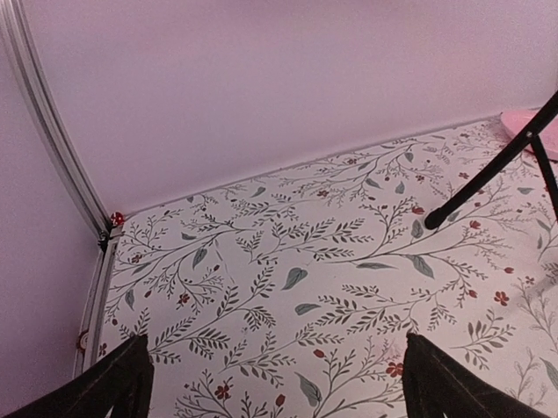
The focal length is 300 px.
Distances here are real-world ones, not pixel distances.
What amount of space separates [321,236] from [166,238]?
0.662 feet

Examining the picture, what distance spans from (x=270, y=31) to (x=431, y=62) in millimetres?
299

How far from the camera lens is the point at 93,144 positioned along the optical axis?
389mm

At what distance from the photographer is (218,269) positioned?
1.057ft

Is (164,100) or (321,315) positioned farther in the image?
(164,100)

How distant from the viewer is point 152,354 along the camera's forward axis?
243 mm

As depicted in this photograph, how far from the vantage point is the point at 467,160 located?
40.8cm

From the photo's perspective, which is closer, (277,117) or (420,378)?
(420,378)

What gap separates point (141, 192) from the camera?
454 millimetres

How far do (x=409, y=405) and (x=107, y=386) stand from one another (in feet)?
0.315

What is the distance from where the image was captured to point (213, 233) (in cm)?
37.2

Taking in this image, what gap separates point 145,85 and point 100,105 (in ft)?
0.245

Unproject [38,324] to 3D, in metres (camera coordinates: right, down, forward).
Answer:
(-0.270, 0.131, 0.244)

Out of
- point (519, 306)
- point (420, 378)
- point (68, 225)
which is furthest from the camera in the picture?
point (68, 225)

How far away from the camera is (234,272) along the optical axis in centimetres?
31.4

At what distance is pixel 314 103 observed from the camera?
44.5 centimetres

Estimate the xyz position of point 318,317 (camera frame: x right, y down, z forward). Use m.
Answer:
(0.035, 0.097, 0.254)

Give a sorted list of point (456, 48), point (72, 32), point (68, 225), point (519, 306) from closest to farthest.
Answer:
1. point (519, 306)
2. point (72, 32)
3. point (68, 225)
4. point (456, 48)

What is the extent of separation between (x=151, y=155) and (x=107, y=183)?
92 millimetres

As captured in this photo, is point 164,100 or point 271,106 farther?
point 271,106

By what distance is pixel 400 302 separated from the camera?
24.9cm

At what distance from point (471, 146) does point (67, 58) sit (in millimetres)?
649

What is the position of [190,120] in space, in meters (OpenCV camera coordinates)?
(-0.130, -0.129, 0.413)
